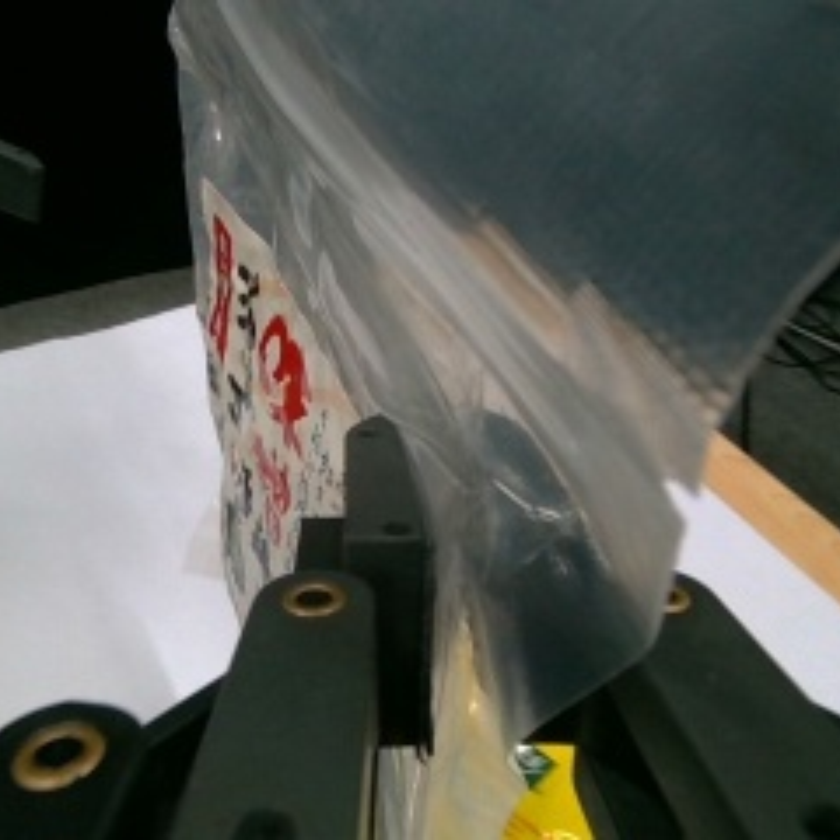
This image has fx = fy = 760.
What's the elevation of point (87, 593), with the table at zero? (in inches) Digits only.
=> 0.0
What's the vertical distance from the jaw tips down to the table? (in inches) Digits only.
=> 10.8
